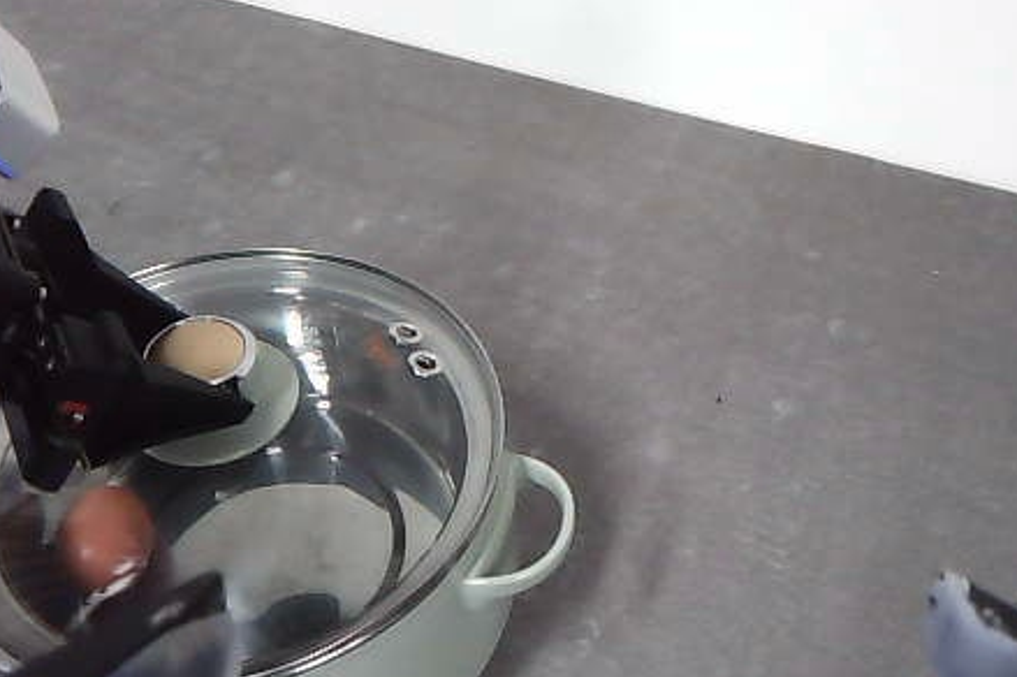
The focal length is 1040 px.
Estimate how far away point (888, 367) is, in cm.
68.8
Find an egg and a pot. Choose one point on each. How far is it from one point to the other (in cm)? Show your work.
Egg: pixel (107, 534), depth ≈ 50.3 cm
Pot: pixel (360, 541), depth ≈ 53.8 cm
Offset in the image plane ≈ 11.3 cm
Depth offset = 53.8 − 50.3 = 3.5 cm
Distance = √(offset in the image plane² + depth offset²) = √(11.3² + 3.5²) = 11.8 cm
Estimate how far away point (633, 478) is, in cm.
62.4
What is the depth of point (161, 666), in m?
0.108
